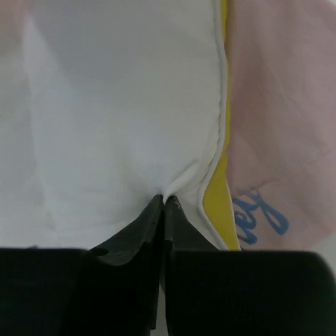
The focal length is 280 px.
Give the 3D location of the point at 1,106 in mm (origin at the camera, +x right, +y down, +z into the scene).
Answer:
(-144, -54, 242)

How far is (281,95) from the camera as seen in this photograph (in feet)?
0.653

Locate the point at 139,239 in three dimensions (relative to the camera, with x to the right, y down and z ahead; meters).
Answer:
(-0.009, 0.022, 0.087)

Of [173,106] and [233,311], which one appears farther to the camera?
[173,106]

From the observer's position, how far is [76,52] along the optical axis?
0.210 metres

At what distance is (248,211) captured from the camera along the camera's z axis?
20.6 cm

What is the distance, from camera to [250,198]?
205mm

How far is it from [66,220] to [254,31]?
0.204m

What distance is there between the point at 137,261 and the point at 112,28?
186mm

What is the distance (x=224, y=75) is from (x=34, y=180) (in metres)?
0.176

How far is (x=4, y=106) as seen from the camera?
24.1 cm

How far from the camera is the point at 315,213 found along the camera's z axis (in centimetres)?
19.6

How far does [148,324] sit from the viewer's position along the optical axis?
0.083 m

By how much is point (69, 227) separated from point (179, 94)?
13.4 centimetres

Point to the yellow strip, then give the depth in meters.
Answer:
(220, 203), 0.177 meters

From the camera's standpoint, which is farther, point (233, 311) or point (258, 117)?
point (258, 117)

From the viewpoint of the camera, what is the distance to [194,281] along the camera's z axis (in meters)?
0.032

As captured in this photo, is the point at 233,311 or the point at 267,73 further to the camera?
the point at 267,73
